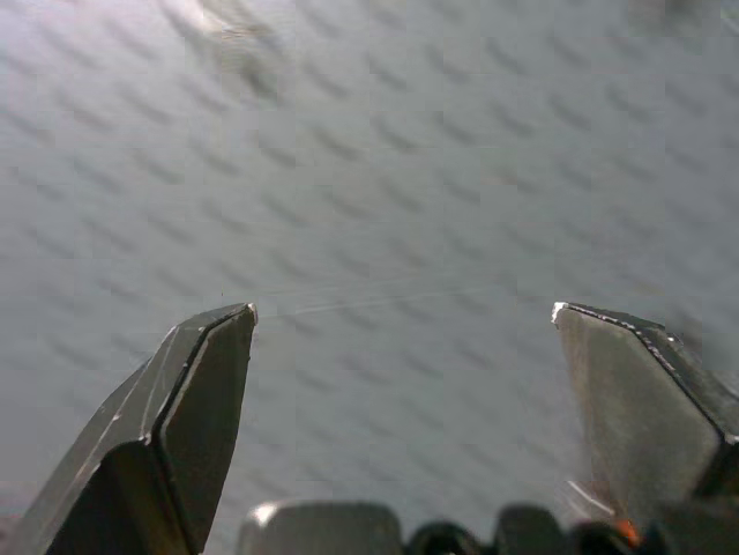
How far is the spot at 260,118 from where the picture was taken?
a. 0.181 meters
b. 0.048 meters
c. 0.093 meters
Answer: a
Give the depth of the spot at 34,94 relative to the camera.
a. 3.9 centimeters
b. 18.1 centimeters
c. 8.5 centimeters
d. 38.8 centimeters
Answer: b
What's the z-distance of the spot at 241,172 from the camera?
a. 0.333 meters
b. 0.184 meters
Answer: b
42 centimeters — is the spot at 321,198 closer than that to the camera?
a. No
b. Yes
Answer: b
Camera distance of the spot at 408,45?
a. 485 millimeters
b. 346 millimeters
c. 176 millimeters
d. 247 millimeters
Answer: c
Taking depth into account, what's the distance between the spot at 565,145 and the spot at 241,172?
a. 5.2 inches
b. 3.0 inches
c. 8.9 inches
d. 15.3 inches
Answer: a
